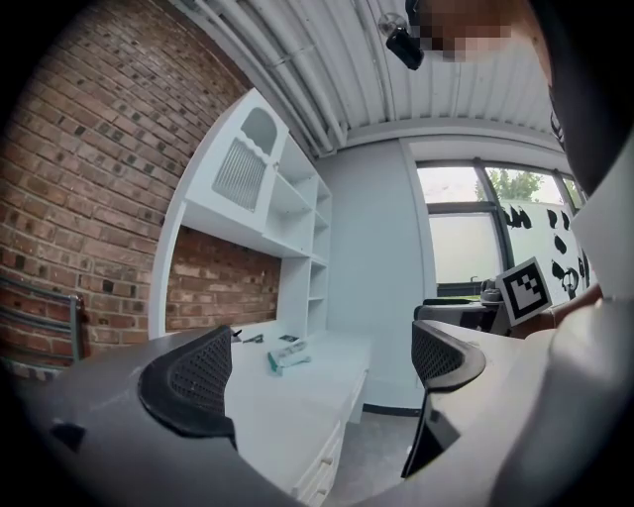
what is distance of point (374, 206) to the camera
50.6 in.
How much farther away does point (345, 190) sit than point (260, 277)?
19.9 in.
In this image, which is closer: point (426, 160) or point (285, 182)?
Point (285, 182).
